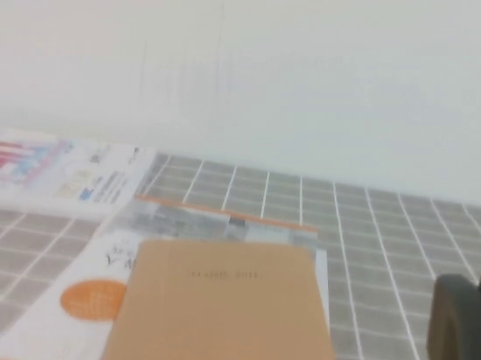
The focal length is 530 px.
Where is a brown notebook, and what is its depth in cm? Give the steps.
Pixel: (219, 336)
Endpoints: (113, 329), (326, 329)
Span in the image = 326 - 113 = 213 px
True span ~ 13.7 cm
Distance = focal length * true span / span in the image = 530 * 13.7 / 213 = 34.1 cm
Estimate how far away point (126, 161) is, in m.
0.70
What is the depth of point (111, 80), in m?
0.71
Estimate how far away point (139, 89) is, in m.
0.72
